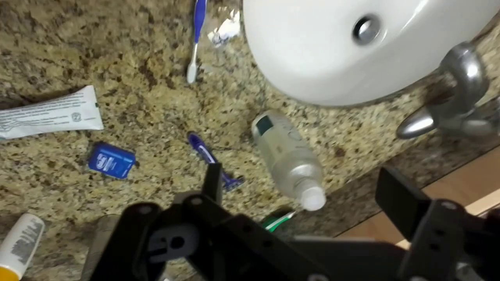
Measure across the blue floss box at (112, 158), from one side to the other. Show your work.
True size ≈ 4.1 cm
Edge pixels: (107, 174), (117, 147)
Apparent size = sqrt((117 - 107)^2 + (174 - 147)^2) = 29 px
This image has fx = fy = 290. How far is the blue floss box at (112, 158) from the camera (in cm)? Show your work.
Distance from the camera = focal length * true size / apparent size = 290 * 4.1 / 29 = 41.0 cm
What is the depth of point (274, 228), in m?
0.517
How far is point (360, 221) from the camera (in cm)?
46.1
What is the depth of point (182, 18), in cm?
32.3
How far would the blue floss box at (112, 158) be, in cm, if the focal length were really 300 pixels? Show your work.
Distance from the camera = focal length * true size / apparent size = 300 * 4.1 / 29 = 42.4 cm
